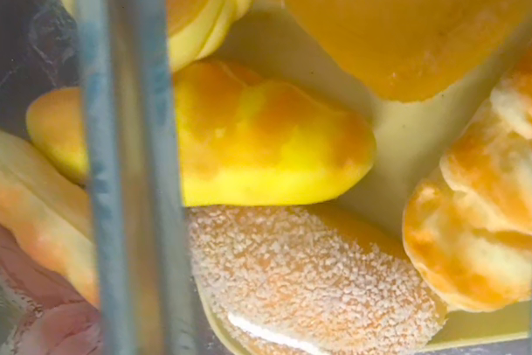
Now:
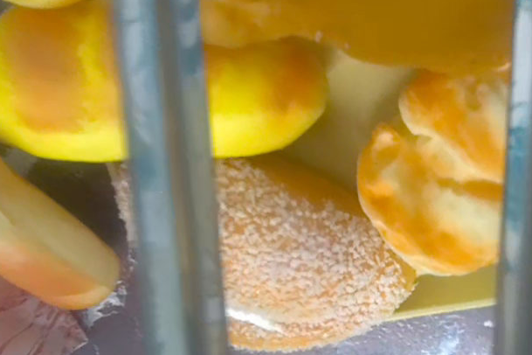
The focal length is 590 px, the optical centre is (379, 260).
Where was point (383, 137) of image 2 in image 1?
[426, 192]
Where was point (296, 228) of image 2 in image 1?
[348, 268]
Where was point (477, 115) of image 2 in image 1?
[509, 177]
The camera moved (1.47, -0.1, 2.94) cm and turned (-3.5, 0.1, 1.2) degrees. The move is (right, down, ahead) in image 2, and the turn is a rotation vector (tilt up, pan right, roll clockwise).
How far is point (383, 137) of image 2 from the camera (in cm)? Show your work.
Match in image 1: (426, 192)
Lens distortion: small, but non-square pixels can throw off triangulation
Depth ≈ 18.4 cm
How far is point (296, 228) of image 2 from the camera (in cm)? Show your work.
Match in image 1: (348, 268)
Lens distortion: small
Corrected for the turn = (348, 268) rotated by (3.5, -0.1, -1.2) degrees = (347, 233)
Parallax in x = 347 − 296 = 51 px
Pixels from centre = 347 − 379 = -32 px
Depth = (focal length × move right − pixels from centre × move ahead) / parallax = (590 × 1.47 − (-32) × 2.94) / 51 = (867.3 − (-94.08)) / 51 = 961.38 / 51 = 18.9 cm
